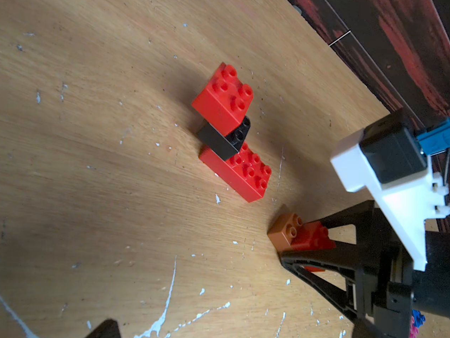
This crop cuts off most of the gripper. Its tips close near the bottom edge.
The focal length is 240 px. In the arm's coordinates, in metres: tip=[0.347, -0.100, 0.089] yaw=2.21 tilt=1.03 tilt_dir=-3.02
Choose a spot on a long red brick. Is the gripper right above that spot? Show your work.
Long red brick: pixel (245, 171)
Spot straight below the gripper: (150, 316)
Gap right in the image ≈ 0.059 m
Gap up in the image ≈ 0.104 m
Image right, in the arm's axes = (cos(yaw), sin(yaw)) = (cos(2.21), sin(2.21)) = (-0.597, 0.803)
Image up, in the arm's axes = (-sin(yaw), cos(yaw)) = (-0.803, -0.597)
Move = gap right × image right + gap up × image up = 0.059 × (-0.597, 0.803) + 0.104 × (-0.803, -0.597) = (-0.119, -0.015) m
New position = tip + move = (0.347, -0.100) + (-0.119, -0.015) = (0.228, -0.115) m
Length of the move = √((-0.119)² + (-0.015)²) = 0.120 m
Lined up (within 0.02 m)? 0.120 ≥ 0.02, so no
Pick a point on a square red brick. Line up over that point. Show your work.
Square red brick: pixel (222, 97)
Spot straight below the gripper: (150, 316)
Gap right in the image ≈ 0.007 m
Gap up in the image ≈ 0.125 m
Image right, in the arm's axes = (cos(yaw), sin(yaw)) = (cos(2.21), sin(2.21)) = (-0.597, 0.803)
Image up, in the arm's axes = (-sin(yaw), cos(yaw)) = (-0.803, -0.597)
Move = gap right × image right + gap up × image up = 0.007 × (-0.597, 0.803) + 0.125 × (-0.803, -0.597) = (-0.105, -0.069) m
New position = tip + move = (0.347, -0.100) + (-0.105, -0.069) = (0.242, -0.169) m
Length of the move = √((-0.105)² + (-0.069)²) = 0.126 m
Lined up before moving (within 0.02 m)? 0.126 ≥ 0.02, so no
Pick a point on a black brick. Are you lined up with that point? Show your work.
Black brick: pixel (229, 138)
Spot straight below the gripper: (150, 316)
Gap right in the image ≈ 0.030 m
Gap up in the image ≈ 0.115 m
Image right, in the arm's axes = (cos(yaw), sin(yaw)) = (cos(2.21), sin(2.21)) = (-0.597, 0.803)
Image up, in the arm's axes = (-sin(yaw), cos(yaw)) = (-0.803, -0.597)
Move = gap right × image right + gap up × image up = 0.030 × (-0.597, 0.803) + 0.115 × (-0.803, -0.597) = (-0.110, -0.045) m
New position = tip + move = (0.347, -0.100) + (-0.110, -0.045) = (0.237, -0.145) m
Length of the move = √((-0.110)² + (-0.045)²) = 0.119 m
Lined up (within 0.02 m)? 0.119 ≥ 0.02, so no
